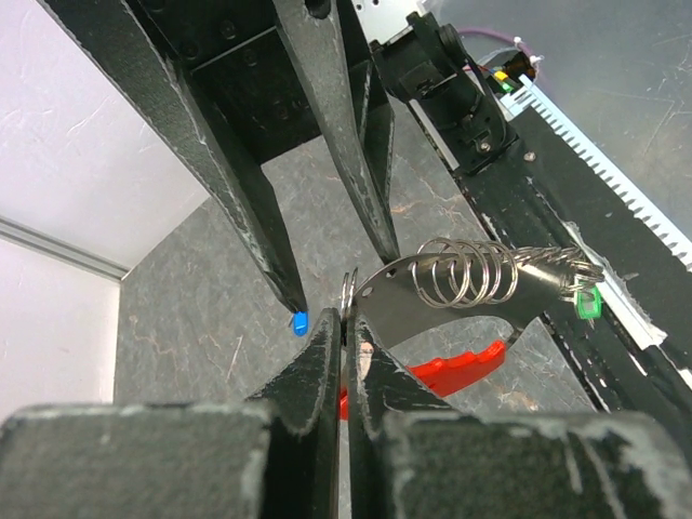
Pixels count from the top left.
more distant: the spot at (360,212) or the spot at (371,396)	The spot at (360,212).
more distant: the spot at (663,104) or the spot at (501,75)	The spot at (501,75).
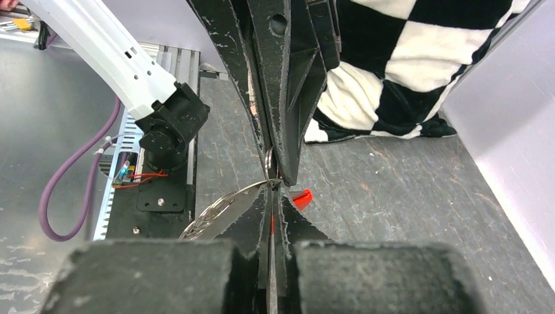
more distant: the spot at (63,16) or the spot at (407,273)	The spot at (63,16).
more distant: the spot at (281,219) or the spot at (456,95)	The spot at (456,95).
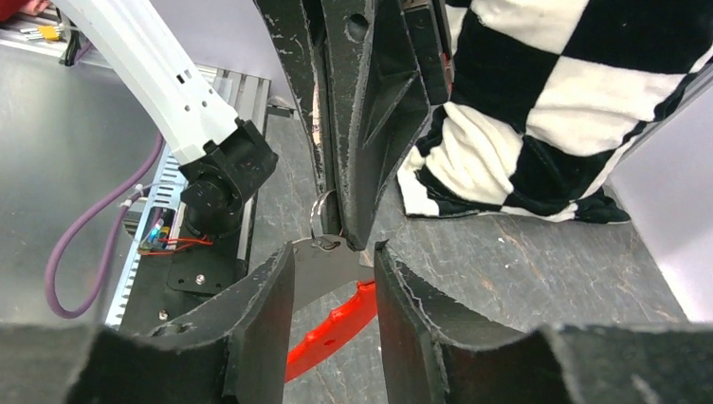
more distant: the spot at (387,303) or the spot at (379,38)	The spot at (379,38).
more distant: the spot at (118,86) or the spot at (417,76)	The spot at (118,86).
